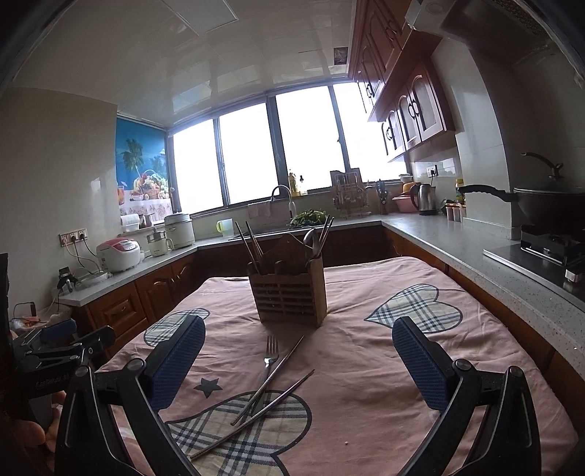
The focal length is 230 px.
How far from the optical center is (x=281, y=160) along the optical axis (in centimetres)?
220.1

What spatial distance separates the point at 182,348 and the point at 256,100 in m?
2.635

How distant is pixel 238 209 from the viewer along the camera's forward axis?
217.8 cm

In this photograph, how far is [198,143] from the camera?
2287 millimetres

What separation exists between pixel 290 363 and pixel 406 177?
209.7 centimetres

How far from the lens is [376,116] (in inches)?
65.72

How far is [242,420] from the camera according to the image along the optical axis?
0.225 metres

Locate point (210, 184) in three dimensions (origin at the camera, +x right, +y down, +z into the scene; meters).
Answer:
(-0.995, -0.769, 2.381)

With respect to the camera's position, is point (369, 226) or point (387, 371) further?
point (369, 226)

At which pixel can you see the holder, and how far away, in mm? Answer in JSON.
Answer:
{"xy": [291, 293], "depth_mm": 445}

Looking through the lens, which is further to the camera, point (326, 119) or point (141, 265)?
point (326, 119)

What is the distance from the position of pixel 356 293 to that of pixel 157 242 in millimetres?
1613

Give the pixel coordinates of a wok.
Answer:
[541,205]

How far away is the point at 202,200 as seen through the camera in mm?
2434

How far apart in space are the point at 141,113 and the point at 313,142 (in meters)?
1.924

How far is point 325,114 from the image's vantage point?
2.044m

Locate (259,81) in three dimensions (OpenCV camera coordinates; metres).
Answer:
(-0.384, -1.697, 1.769)

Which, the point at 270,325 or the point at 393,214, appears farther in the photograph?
the point at 393,214

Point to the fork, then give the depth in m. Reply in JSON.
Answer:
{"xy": [270, 361], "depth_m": 0.348}

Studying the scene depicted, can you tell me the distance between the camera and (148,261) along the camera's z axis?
1389 millimetres
